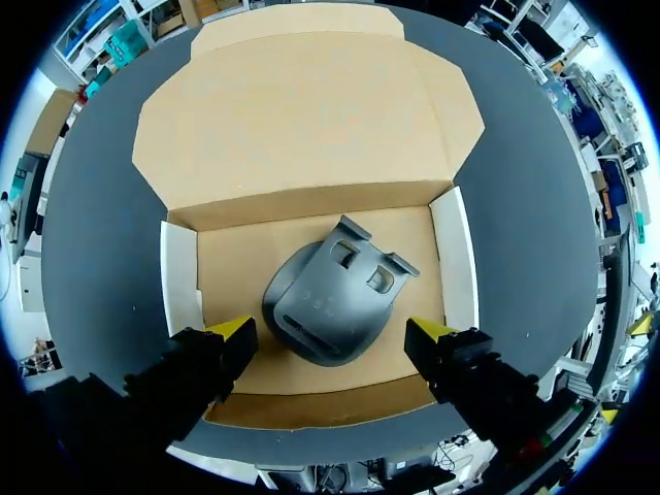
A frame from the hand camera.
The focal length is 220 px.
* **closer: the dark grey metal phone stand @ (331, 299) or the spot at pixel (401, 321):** the dark grey metal phone stand @ (331, 299)
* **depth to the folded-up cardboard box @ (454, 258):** 13.1 cm
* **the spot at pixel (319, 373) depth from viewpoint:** 13.8 cm
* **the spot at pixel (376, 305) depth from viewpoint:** 12.6 cm
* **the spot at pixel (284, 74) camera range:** 10.7 cm
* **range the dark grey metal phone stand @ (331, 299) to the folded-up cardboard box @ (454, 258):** 8.6 cm
